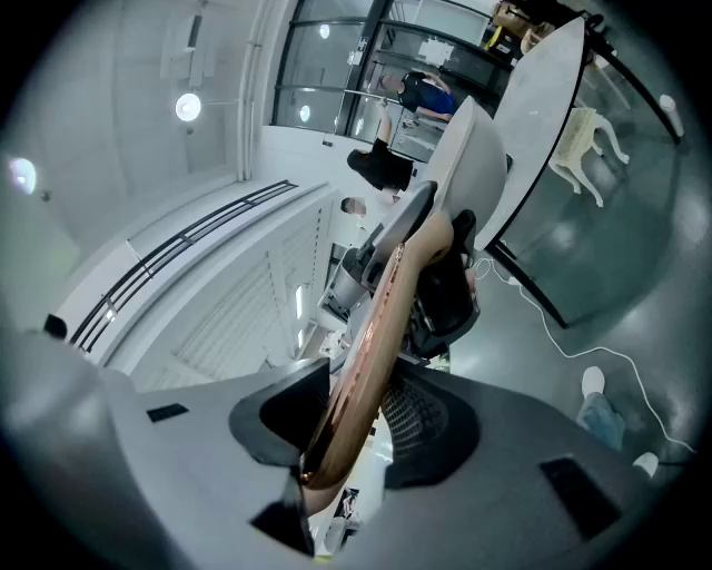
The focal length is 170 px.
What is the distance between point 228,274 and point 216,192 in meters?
2.52

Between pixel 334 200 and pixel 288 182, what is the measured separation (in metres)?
1.08

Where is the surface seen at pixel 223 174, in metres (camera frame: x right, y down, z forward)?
(-2.819, -2.261, 2.651)

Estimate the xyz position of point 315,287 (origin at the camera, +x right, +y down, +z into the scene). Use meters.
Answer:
(-1.121, 0.192, 4.553)

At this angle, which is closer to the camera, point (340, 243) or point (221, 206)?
point (221, 206)

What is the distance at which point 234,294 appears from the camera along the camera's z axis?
1.90 m

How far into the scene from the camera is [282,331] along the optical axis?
3597mm

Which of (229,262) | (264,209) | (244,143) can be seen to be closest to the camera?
(229,262)

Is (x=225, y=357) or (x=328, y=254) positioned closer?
(x=225, y=357)

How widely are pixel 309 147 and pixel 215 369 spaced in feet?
13.05

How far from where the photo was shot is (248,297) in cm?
220.4

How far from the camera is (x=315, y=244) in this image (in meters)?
3.72

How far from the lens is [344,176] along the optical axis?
9.217 ft

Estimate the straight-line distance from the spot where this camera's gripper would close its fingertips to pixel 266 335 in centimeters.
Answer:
353.1

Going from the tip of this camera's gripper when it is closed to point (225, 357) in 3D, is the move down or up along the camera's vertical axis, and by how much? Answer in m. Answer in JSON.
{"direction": "down", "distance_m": 1.097}

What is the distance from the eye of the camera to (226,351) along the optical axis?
6.574 feet

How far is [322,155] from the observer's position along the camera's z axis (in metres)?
2.63

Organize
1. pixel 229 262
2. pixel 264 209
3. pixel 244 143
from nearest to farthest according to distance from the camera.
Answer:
1. pixel 229 262
2. pixel 264 209
3. pixel 244 143

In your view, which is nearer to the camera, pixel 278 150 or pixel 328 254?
pixel 278 150

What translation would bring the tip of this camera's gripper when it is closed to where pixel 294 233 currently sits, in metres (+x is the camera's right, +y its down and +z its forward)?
(-1.062, -0.877, 2.648)

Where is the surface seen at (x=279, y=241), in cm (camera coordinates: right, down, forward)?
(-100.3, -52.4, 207.1)

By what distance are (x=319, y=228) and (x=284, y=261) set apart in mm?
1189

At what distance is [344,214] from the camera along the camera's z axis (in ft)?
10.76

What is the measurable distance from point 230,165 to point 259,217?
97.07 inches

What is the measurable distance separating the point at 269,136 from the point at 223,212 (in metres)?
1.91

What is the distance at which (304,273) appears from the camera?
3734 mm
